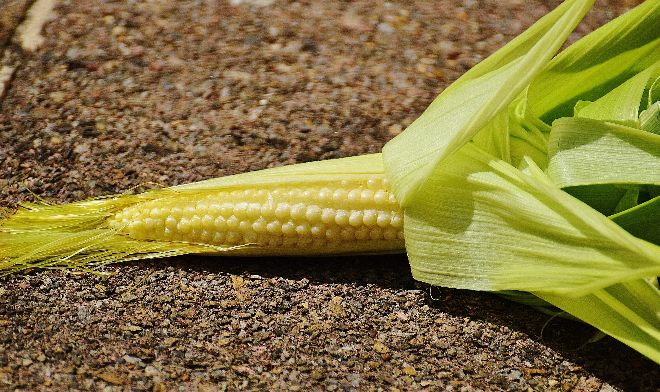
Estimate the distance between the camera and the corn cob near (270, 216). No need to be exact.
28 centimetres
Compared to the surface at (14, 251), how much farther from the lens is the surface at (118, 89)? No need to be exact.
8 centimetres
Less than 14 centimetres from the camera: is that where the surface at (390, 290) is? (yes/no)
no
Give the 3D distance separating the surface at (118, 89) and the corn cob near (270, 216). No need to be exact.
14 centimetres
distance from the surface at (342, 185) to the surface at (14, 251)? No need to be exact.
14 centimetres
